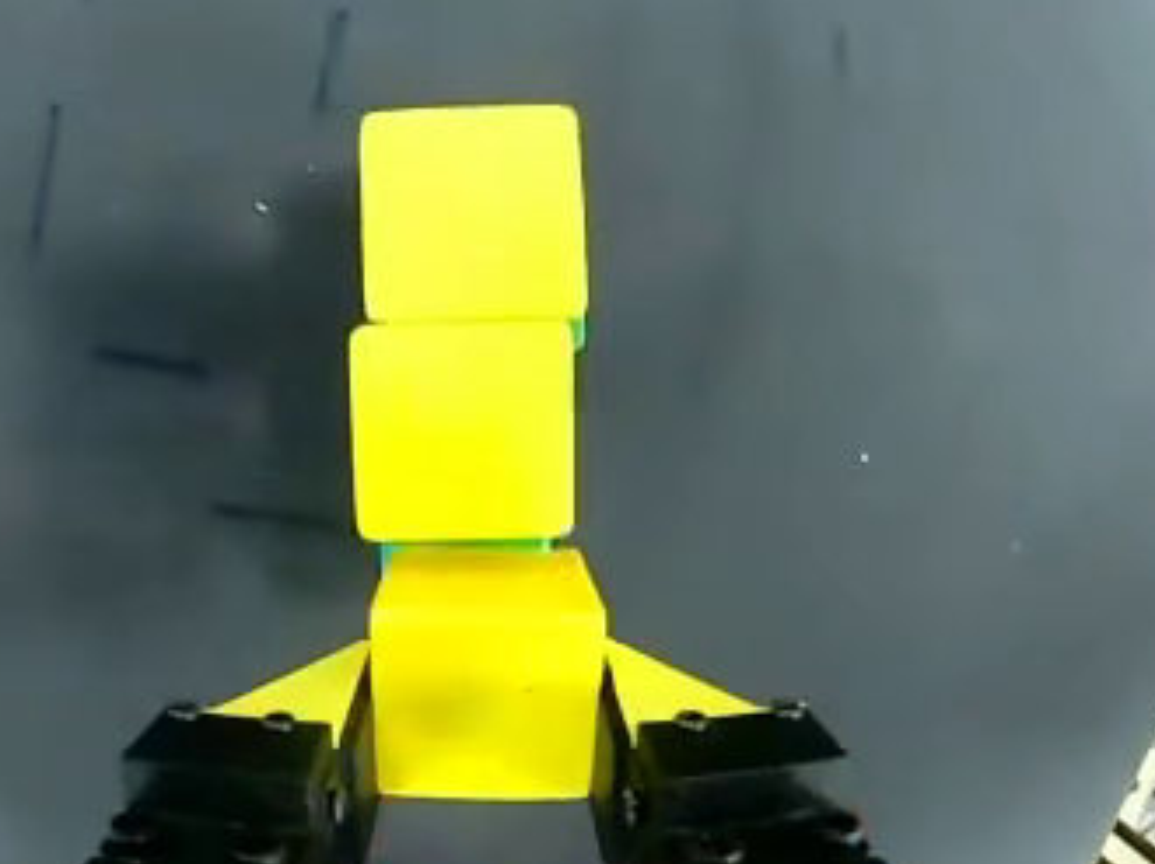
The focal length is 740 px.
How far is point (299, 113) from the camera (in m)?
0.185
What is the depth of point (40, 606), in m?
0.191
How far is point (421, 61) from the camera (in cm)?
18.4
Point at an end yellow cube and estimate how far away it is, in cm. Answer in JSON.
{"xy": [460, 407], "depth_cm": 9.9}
